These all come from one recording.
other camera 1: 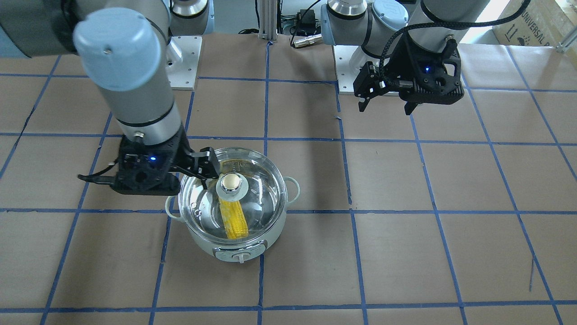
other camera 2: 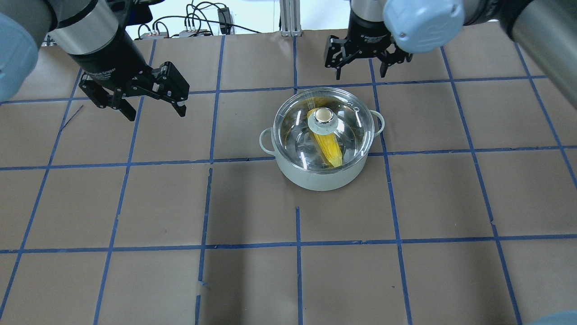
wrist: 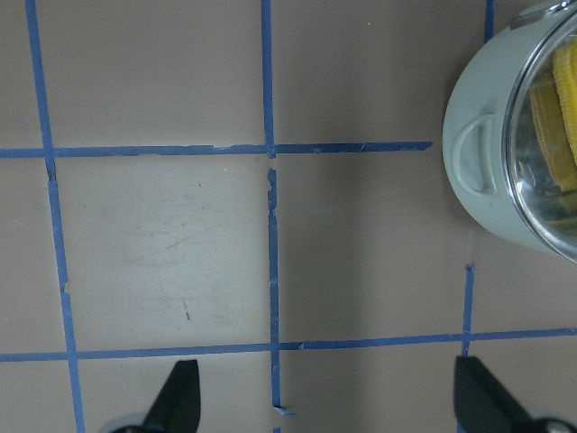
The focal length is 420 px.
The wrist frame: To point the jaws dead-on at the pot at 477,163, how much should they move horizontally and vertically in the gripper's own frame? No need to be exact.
0.16 m right, then 0.08 m up

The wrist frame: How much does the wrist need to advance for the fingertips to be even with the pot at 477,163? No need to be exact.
0.23 m

